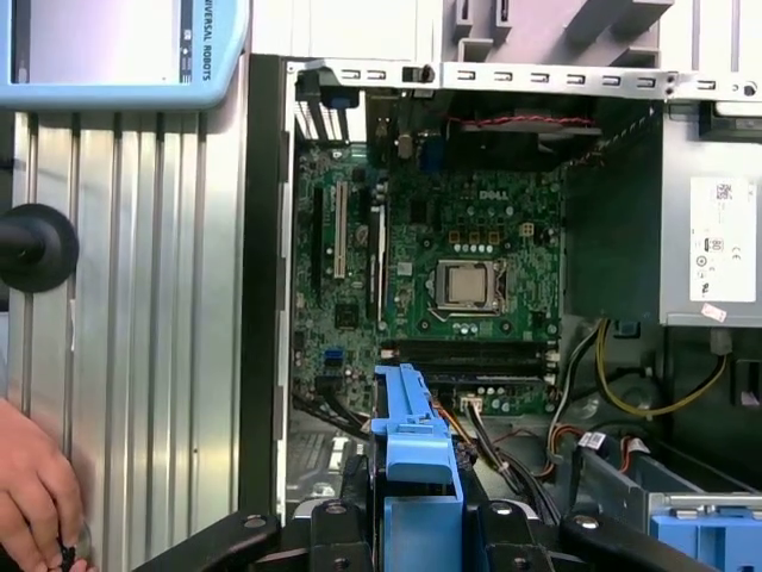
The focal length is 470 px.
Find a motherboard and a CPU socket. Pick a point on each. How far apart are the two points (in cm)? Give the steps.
Motherboard: at (430, 271), depth ≈ 43.2 cm
CPU socket: at (464, 283), depth ≈ 42.8 cm
Difference across the image ≈ 3.3 cm
Depth difference = 43.2 − 42.8 = 0.4 cm
Total distance = √(difference across the image² + depth difference²) = √(3.3² + 0.4²) = 3.3 cm
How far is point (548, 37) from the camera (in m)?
0.447
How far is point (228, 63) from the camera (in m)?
0.406
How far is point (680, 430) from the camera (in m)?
0.413
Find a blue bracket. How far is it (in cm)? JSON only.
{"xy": [210, 29], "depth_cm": 40.6}
